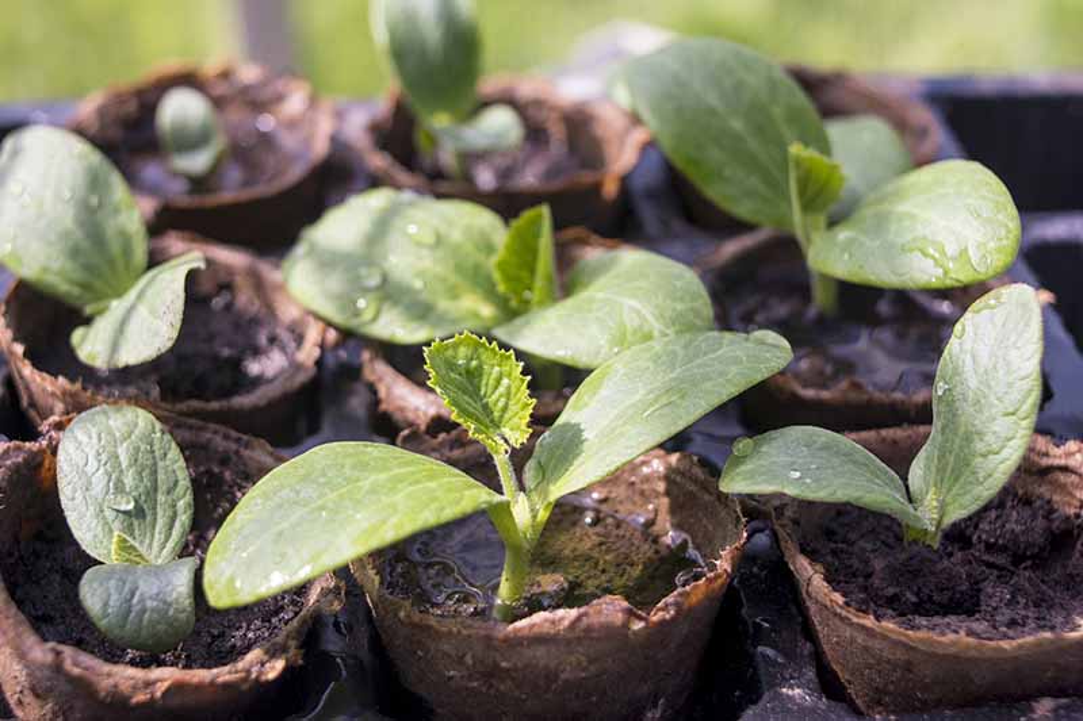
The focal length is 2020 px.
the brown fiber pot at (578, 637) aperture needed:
7.6cm
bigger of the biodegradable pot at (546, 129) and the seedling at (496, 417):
The seedling
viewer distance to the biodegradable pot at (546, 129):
66.9cm
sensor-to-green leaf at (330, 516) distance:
38.4cm
